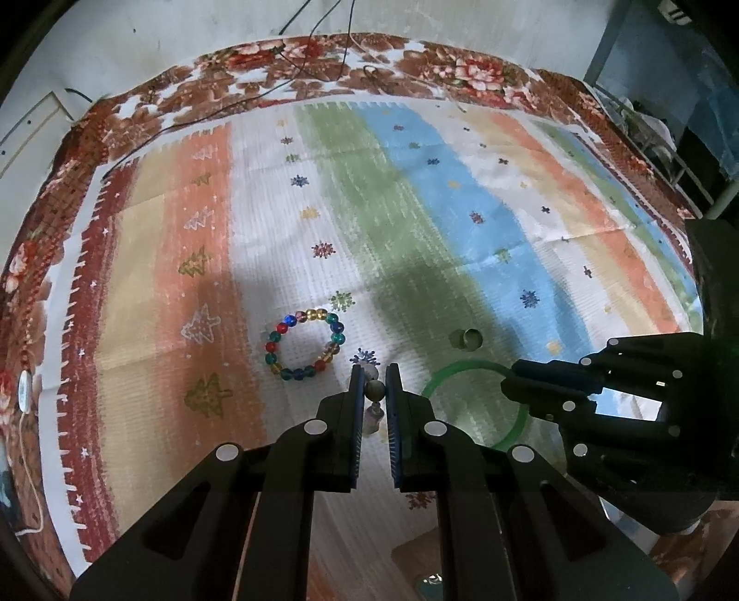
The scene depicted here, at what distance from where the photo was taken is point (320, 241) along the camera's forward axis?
278 millimetres

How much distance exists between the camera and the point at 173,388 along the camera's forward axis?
188 millimetres

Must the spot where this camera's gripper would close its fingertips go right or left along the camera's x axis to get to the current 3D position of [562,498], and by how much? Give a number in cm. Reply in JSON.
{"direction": "right", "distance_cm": 4.4}

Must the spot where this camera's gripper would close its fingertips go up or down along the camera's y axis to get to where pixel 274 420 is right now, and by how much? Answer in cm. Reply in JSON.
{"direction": "down", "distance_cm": 5.2}

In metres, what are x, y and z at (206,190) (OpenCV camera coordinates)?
(-0.216, -0.148, 0.297)

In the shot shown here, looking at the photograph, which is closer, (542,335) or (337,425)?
(337,425)

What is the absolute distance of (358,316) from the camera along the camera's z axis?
245mm

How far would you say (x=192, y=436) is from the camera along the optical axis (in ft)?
0.564

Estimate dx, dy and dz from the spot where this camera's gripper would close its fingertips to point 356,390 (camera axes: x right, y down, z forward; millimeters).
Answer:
(-6, -4, -30)

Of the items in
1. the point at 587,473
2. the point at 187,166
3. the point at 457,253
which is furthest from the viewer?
the point at 187,166

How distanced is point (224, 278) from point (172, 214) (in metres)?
0.142

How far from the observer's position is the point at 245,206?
290 mm

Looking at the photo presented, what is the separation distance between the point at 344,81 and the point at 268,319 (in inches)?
23.63

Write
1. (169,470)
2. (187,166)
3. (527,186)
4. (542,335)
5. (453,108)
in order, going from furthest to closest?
(453,108), (527,186), (187,166), (542,335), (169,470)

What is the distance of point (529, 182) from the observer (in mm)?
390

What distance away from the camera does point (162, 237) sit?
0.845ft

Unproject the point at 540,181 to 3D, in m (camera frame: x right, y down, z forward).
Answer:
(0.290, -0.216, 0.400)

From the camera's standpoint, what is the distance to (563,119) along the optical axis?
65.5cm

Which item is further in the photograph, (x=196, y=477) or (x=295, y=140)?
(x=295, y=140)

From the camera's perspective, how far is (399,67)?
0.569m

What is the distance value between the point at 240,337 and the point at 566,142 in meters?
0.883

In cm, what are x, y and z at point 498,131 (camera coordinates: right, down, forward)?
(26.4, -37.0, 47.9)

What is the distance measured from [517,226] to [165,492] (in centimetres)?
47.1

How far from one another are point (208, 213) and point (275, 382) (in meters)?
0.217

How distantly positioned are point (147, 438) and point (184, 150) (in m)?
0.427

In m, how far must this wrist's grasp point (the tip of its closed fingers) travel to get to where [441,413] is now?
0.111
